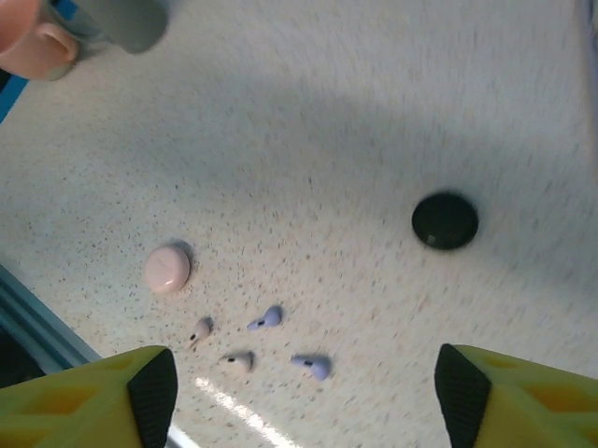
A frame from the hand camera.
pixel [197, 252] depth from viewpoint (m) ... 0.369
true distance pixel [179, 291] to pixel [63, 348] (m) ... 0.158
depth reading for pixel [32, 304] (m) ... 0.428
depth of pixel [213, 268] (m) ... 0.358
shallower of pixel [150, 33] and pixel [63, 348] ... pixel [63, 348]
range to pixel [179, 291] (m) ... 0.363
